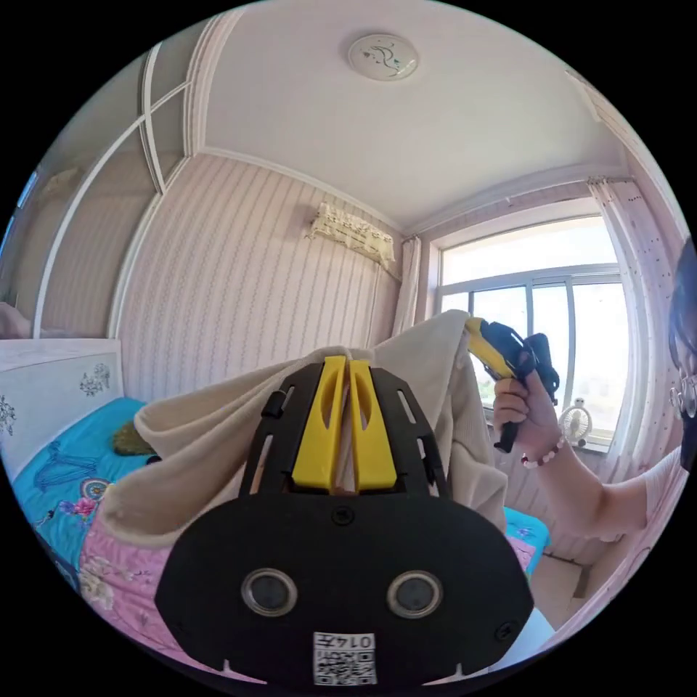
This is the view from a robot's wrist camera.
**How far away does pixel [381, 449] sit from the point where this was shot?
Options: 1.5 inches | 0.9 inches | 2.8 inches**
2.8 inches

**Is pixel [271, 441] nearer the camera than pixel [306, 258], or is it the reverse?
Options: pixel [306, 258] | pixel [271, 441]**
pixel [271, 441]

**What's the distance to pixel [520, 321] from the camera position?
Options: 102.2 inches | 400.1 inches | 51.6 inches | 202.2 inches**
51.6 inches

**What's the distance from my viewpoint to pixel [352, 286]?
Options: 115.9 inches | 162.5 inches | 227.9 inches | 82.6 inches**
82.6 inches

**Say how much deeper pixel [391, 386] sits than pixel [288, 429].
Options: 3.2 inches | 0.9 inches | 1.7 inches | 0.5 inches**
0.9 inches

